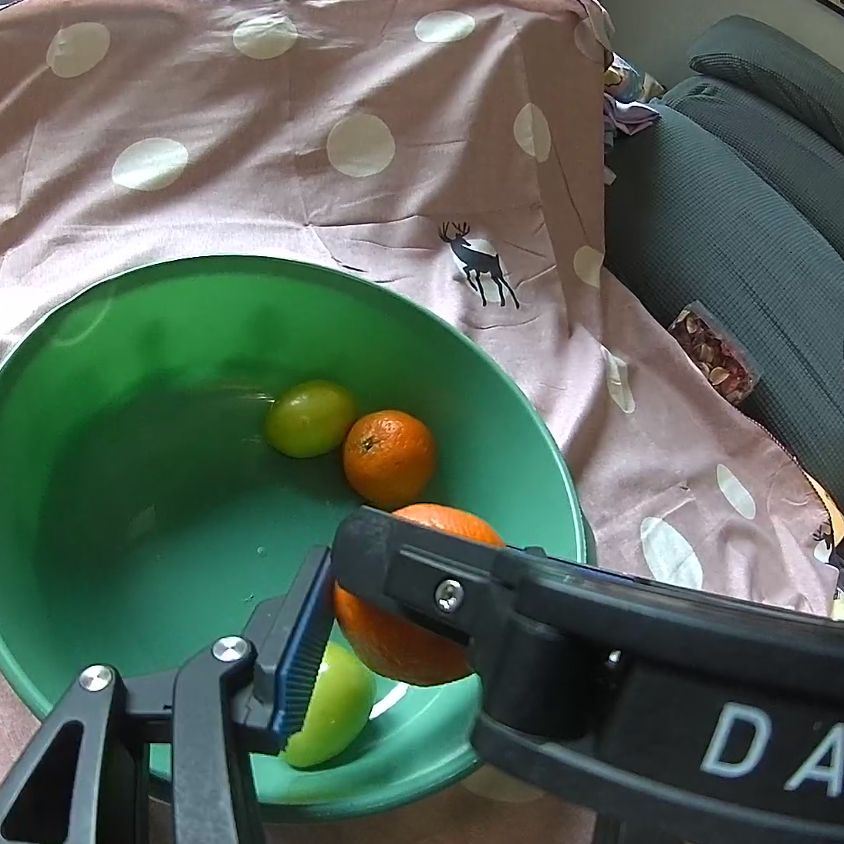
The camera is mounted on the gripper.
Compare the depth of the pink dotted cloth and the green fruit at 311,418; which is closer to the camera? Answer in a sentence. Weighing the pink dotted cloth against the green fruit at 311,418 for camera distance, the nearer is the green fruit.
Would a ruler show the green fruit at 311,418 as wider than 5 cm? No
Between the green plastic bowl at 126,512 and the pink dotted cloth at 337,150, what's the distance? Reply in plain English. Straight-line distance, the green plastic bowl at 126,512 to the pink dotted cloth at 337,150: 36.8 cm.
